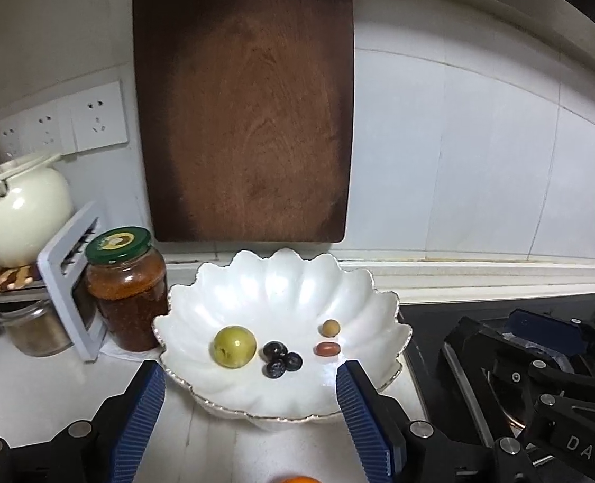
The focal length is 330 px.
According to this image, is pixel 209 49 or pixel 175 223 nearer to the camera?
pixel 209 49

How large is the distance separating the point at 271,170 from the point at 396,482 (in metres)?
0.380

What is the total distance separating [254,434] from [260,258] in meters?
0.252

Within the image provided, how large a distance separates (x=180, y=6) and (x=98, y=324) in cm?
42.8

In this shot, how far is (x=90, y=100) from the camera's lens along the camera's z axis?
0.354 m

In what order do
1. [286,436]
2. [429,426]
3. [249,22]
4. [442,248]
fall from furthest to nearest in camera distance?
[442,248] > [249,22] > [286,436] > [429,426]

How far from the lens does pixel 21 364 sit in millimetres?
315

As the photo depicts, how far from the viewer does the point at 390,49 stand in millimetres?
367

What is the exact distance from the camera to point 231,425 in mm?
290

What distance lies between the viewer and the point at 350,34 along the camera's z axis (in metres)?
0.334

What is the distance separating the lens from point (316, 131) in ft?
1.268

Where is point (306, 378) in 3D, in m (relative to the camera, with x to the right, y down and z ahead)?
(0.013, 0.153, 0.343)

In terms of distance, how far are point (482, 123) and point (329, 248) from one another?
31.7cm

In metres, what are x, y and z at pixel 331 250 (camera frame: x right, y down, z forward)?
(0.053, 0.013, 0.501)

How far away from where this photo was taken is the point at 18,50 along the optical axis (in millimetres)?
292

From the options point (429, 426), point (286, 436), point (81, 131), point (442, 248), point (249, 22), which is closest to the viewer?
point (429, 426)

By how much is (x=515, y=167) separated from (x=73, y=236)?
662 mm

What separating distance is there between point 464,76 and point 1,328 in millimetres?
842

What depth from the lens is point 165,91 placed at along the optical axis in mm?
348

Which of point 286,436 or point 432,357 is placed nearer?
point 286,436

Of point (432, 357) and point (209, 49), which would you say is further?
point (432, 357)

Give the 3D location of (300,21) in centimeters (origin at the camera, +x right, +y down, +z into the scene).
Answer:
(1.3, -26.3, 32.3)

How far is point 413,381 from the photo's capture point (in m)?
0.350
